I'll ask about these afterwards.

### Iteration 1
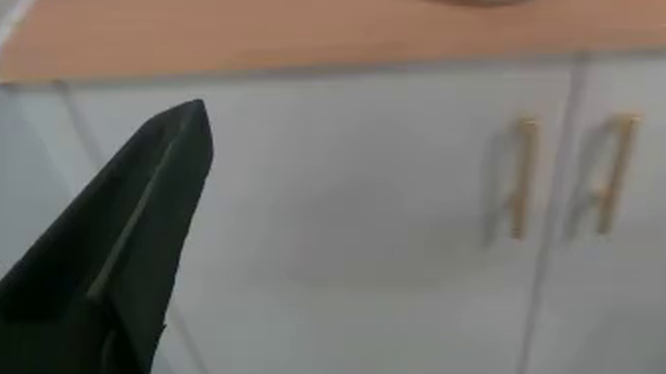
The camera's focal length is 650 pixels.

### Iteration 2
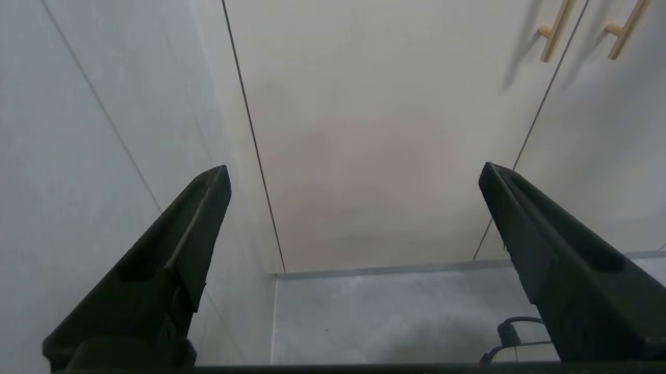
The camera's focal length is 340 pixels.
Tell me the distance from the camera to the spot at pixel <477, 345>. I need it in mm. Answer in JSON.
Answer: {"answer_mm": 708}
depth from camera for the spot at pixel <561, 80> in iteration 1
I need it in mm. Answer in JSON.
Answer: {"answer_mm": 426}
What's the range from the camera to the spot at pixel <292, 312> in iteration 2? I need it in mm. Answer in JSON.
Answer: {"answer_mm": 745}
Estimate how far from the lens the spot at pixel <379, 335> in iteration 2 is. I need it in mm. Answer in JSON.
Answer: {"answer_mm": 718}
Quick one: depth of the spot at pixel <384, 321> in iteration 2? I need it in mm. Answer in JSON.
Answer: {"answer_mm": 737}
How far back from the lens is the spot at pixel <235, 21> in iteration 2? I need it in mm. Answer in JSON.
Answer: {"answer_mm": 413}
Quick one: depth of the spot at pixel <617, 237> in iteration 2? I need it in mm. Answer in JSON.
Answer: {"answer_mm": 751}
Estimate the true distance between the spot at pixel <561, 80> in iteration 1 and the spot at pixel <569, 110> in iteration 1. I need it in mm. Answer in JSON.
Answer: {"answer_mm": 29}
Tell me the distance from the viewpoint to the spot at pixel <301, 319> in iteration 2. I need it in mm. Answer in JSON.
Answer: {"answer_mm": 735}
